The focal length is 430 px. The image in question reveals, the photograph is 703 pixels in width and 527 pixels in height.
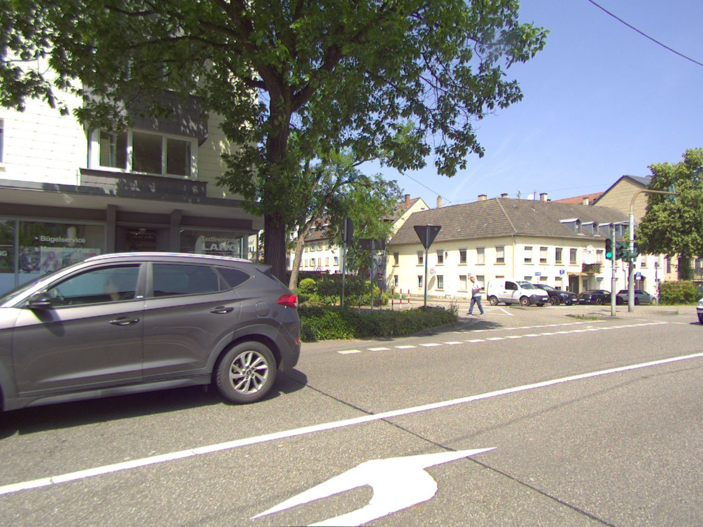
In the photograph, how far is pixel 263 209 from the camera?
9.47 metres

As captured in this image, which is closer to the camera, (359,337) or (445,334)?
(359,337)

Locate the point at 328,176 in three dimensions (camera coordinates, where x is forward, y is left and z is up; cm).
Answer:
(3076, 167, 595)

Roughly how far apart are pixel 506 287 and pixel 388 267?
32142 millimetres

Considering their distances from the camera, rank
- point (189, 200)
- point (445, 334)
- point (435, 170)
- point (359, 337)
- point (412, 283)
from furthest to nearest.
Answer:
point (412, 283), point (189, 200), point (435, 170), point (445, 334), point (359, 337)

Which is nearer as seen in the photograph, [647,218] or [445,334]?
[445,334]

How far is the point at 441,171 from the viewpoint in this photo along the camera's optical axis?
12.5 meters

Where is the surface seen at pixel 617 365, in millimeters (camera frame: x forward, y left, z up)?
(7029, -4155, -1544)

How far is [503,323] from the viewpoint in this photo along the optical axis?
13520 mm

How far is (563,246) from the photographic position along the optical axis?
152ft

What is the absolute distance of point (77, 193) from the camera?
12.5m

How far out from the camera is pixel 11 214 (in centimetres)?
1278

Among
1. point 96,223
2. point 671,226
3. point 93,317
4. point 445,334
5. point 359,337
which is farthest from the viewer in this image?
point 671,226

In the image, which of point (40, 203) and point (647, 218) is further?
point (647, 218)

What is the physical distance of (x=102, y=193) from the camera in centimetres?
1254

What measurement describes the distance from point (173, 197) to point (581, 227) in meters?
46.7

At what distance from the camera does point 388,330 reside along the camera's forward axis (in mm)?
10764

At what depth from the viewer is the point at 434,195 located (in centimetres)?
6045

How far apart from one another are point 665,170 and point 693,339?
33716 millimetres

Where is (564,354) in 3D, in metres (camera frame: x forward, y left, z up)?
(7.98, -3.80, -1.56)

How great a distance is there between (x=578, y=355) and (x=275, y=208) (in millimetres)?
6601

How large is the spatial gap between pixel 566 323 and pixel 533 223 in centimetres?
3508

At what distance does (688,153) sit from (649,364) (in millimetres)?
37089
